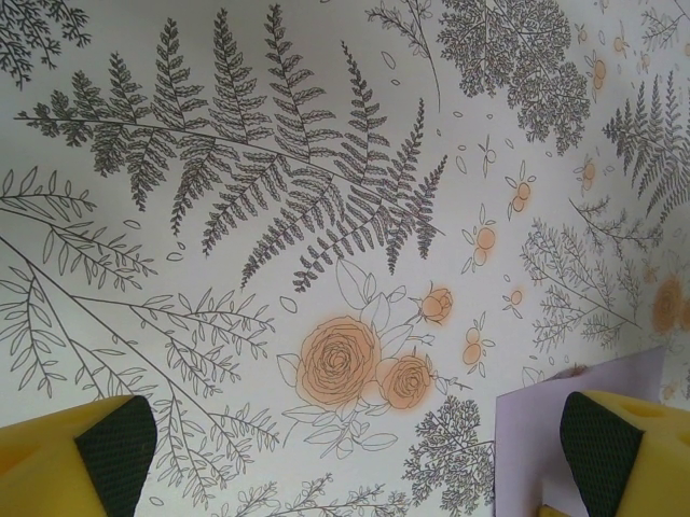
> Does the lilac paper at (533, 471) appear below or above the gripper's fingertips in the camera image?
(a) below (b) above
a
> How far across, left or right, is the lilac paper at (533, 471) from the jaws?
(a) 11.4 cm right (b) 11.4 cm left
a
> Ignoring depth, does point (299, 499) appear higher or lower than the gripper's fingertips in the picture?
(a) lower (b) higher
a
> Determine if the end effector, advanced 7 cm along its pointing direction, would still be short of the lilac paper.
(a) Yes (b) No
a
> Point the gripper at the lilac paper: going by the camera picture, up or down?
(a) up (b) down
b
